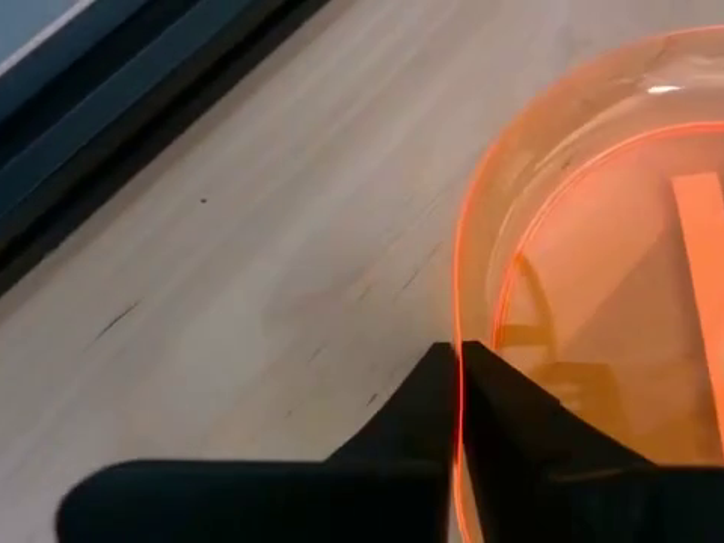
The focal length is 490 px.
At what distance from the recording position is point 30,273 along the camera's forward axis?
0.330ft

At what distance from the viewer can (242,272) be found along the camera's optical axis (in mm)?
102

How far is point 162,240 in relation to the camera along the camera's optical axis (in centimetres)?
10.2

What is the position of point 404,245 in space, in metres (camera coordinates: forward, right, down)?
(0.103, 0.009, -0.006)

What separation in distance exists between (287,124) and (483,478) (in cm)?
7.8

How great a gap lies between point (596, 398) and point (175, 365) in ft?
0.30

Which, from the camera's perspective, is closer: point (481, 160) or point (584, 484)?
point (584, 484)

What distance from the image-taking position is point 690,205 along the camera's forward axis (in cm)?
11.0

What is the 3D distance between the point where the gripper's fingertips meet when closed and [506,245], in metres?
0.03

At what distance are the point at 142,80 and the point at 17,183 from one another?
0.099ft

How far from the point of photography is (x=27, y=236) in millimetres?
101

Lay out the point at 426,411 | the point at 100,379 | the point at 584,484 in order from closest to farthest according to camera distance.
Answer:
the point at 584,484, the point at 426,411, the point at 100,379

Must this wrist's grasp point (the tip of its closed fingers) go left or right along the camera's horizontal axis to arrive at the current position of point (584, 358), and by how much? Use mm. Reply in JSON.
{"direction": "right", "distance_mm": 30}

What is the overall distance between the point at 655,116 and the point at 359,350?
91 mm

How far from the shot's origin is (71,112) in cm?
9.8

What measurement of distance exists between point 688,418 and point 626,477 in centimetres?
8.7

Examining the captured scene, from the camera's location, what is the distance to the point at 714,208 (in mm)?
110

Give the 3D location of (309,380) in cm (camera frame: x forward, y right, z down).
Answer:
(10.1, -1.0, 2.2)

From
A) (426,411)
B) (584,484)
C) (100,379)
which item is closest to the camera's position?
(584,484)

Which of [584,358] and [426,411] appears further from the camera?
[584,358]

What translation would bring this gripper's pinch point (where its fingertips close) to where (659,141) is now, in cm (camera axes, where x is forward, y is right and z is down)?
(0.6, 5.3, -5.2)

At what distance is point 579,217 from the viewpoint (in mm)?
112

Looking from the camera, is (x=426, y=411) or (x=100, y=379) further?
(x=100, y=379)

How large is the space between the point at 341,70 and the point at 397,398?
0.07 metres

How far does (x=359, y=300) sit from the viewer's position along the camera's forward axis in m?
0.10

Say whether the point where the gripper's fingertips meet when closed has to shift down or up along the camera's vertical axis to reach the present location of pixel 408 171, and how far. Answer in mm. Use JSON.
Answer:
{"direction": "up", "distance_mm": 42}

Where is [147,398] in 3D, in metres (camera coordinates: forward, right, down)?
(0.100, -0.042, 0.025)
